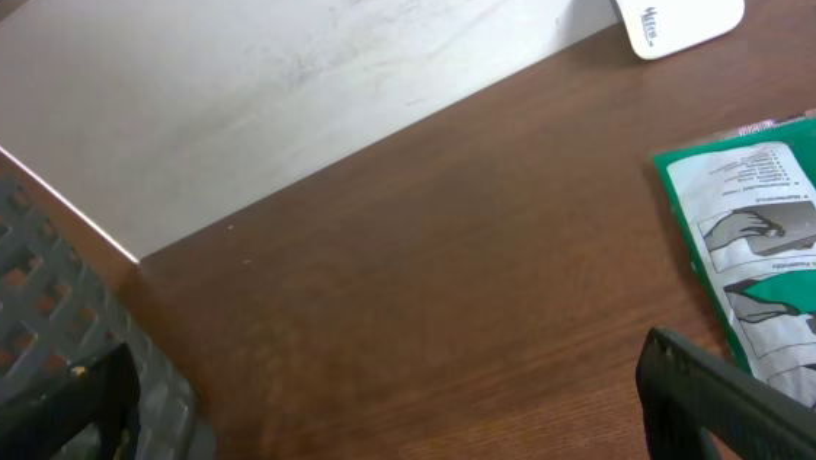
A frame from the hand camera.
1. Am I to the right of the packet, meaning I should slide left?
Nope
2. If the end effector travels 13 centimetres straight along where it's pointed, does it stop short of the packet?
Yep
